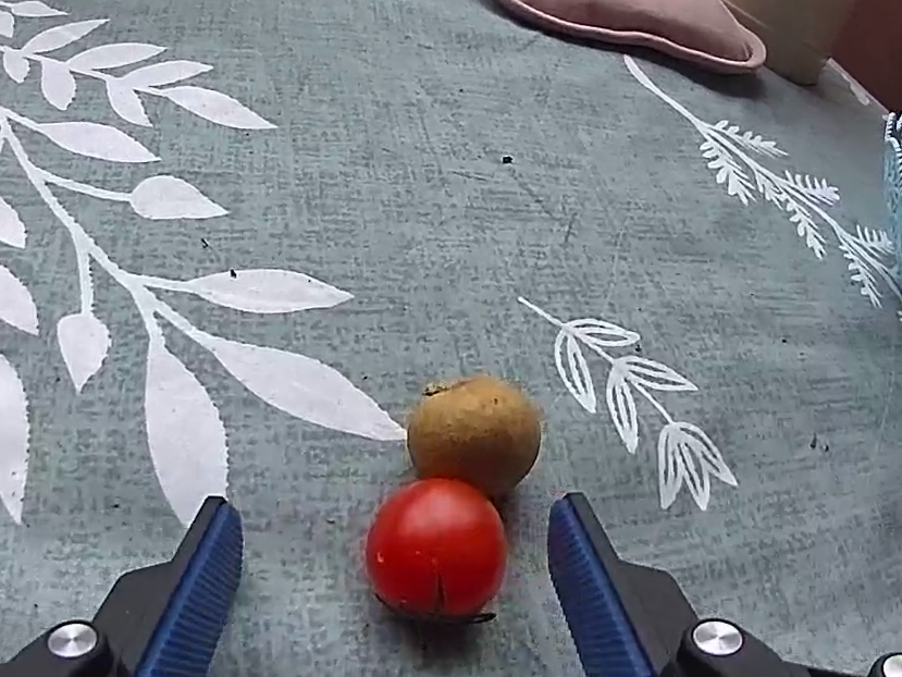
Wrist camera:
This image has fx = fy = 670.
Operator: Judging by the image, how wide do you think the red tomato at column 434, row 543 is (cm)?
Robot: 2.6 centimeters
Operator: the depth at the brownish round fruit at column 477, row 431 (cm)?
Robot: 13.2 centimeters
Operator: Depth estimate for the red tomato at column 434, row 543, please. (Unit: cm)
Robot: 11.6 centimeters
